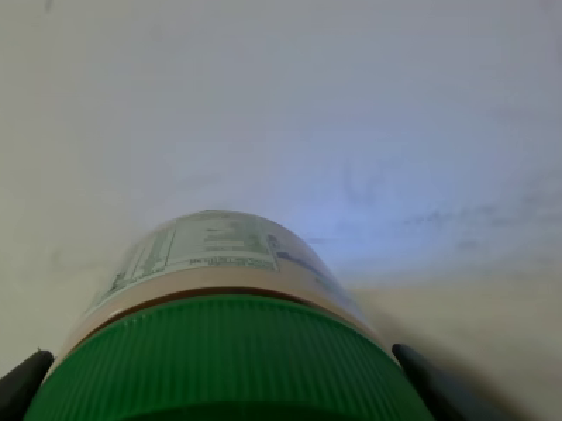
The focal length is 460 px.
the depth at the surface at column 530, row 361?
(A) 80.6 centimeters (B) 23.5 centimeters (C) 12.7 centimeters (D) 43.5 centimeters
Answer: (B) 23.5 centimeters
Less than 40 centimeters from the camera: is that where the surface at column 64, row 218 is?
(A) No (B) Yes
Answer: (B) Yes
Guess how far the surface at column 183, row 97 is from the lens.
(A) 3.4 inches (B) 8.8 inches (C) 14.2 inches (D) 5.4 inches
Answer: (B) 8.8 inches
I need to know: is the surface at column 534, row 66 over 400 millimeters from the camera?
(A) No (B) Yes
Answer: (A) No
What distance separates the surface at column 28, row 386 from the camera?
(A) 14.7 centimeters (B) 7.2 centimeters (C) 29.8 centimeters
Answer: (B) 7.2 centimeters
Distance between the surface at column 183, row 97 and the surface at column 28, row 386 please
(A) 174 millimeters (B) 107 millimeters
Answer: (A) 174 millimeters
